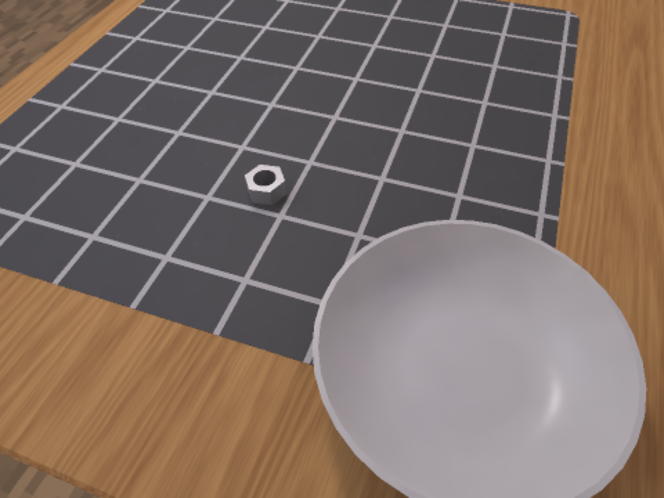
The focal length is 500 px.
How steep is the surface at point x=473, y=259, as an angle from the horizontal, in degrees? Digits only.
44
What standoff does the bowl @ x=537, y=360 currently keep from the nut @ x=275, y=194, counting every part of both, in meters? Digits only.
0.094
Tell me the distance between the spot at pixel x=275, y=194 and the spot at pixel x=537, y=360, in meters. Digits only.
0.200
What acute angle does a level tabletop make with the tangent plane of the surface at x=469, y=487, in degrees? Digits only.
42
